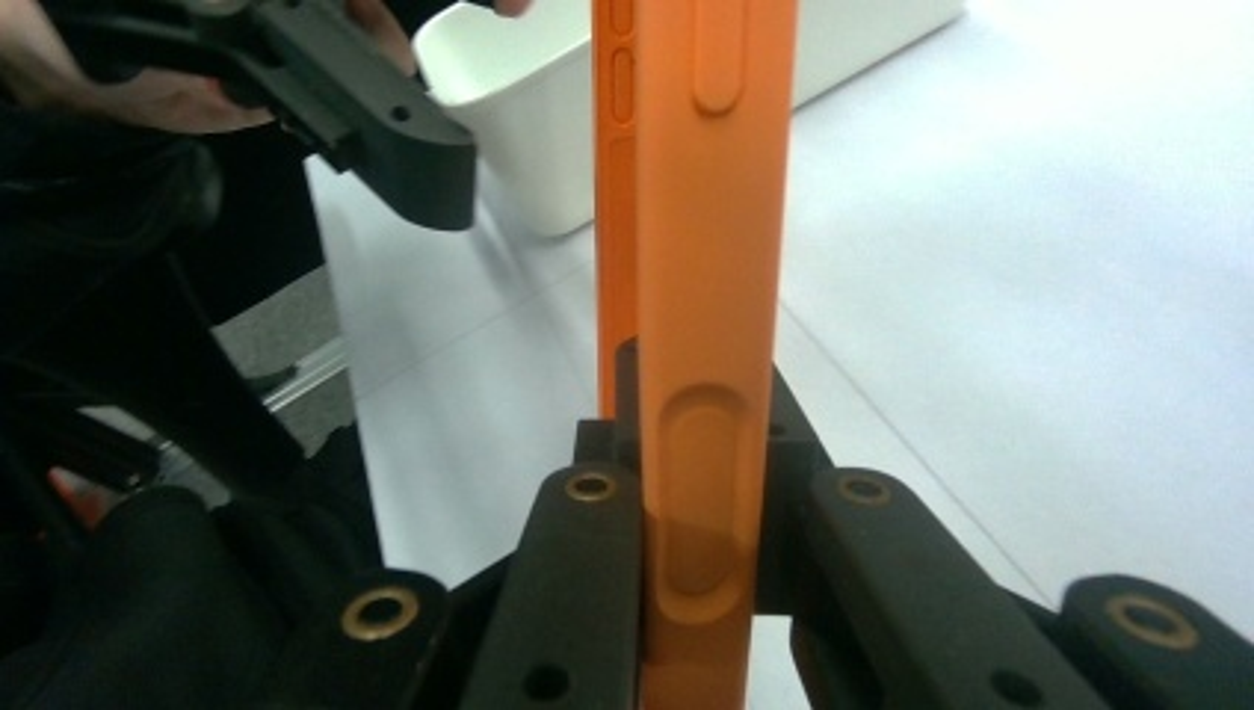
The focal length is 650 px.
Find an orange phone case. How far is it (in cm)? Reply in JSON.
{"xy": [711, 42], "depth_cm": 5.3}
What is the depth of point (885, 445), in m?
0.23
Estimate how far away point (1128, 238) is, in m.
0.24
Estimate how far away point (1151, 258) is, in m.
0.23
